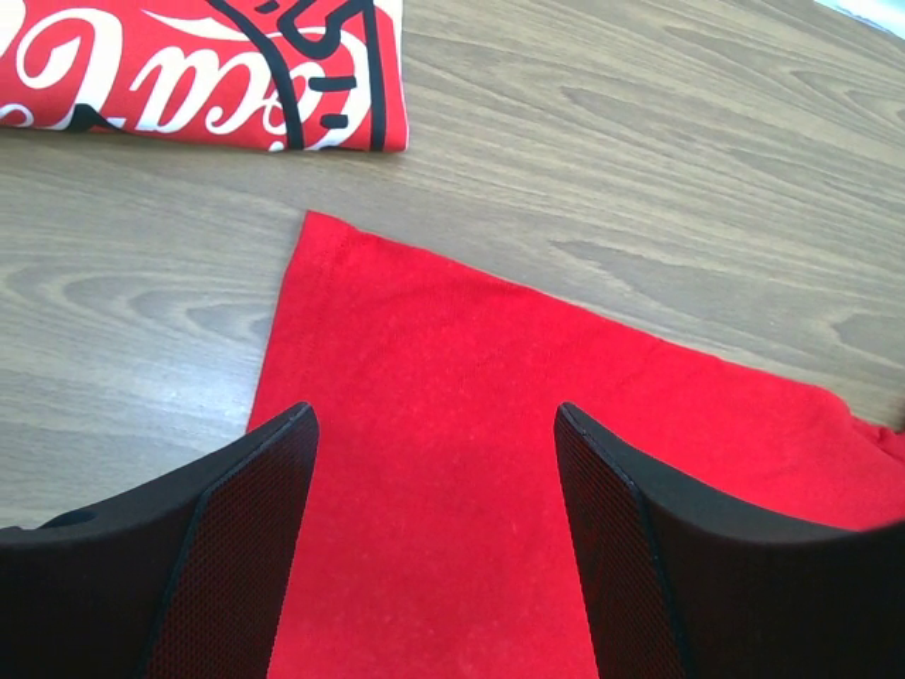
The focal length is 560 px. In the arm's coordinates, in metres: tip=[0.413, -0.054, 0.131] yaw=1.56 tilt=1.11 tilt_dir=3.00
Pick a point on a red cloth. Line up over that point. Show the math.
Red cloth: pixel (434, 367)
Going straight down, the gripper lands at: (378, 438)
Gap right in the image: about 0.027 m
Gap up in the image: about 0.034 m
Image right, in the arm's axes = (cos(yaw), sin(yaw)) = (cos(1.56), sin(1.56)) = (0.011, 1.000)
Image up, in the arm's axes = (-sin(yaw), cos(yaw)) = (-1.000, 0.011)
Move = gap right * image right + gap up * image up = 0.027 * (0.011, 1.000) + 0.034 * (-1.000, 0.011) = (-0.034, 0.027) m
Goal = tip + move = (0.413, -0.054) + (-0.034, 0.027) = (0.379, -0.027) m
Length of the move = sqrt((-0.034)^2 + 0.027^2) = 0.043 m
Lined up before the move (within 0.02 m)? 0.043 >= 0.02, so no
